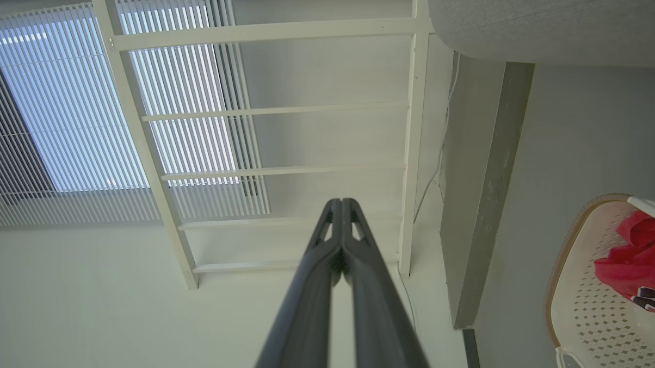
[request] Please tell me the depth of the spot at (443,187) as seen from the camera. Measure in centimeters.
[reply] Close to 101.4 centimeters.
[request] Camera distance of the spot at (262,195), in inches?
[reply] 42.6 inches, roughly.
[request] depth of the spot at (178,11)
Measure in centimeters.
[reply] Maybe 89.0 centimeters.
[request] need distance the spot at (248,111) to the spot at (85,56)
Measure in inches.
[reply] About 29.8 inches apart.
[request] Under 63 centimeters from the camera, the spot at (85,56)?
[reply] nope
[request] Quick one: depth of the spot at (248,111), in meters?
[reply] It's 0.810 meters away.
